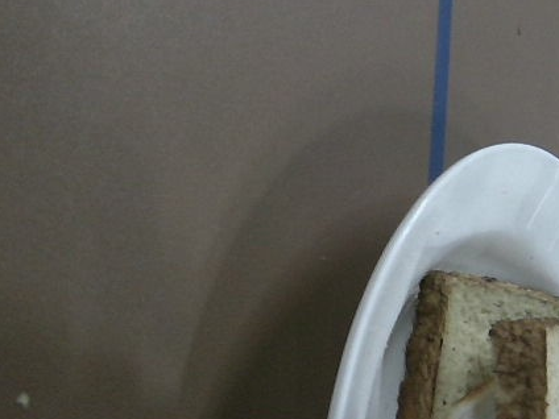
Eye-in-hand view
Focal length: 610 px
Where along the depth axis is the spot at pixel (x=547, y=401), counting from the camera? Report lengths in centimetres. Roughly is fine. 18 centimetres
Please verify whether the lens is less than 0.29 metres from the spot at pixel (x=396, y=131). yes
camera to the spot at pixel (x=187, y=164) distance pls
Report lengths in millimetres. 162 millimetres
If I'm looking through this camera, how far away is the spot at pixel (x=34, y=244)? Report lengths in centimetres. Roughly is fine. 13 centimetres
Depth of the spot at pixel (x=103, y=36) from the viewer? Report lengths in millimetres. 148 millimetres
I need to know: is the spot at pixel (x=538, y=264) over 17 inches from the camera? no
